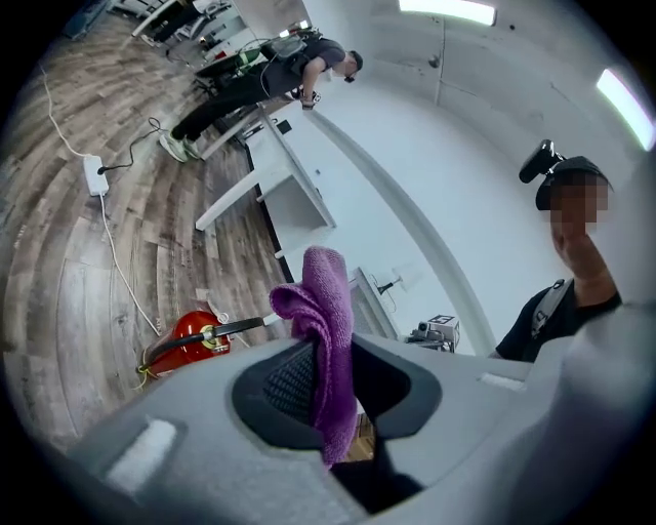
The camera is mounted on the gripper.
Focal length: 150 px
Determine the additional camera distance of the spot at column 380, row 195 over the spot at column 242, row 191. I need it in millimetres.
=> 748mm
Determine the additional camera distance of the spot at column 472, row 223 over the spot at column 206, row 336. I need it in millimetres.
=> 863mm
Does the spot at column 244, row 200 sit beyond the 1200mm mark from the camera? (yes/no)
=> Yes
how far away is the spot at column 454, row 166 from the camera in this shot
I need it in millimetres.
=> 1202mm
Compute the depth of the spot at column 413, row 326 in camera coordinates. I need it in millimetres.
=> 1139mm
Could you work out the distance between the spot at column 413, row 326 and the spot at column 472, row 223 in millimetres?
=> 1050mm
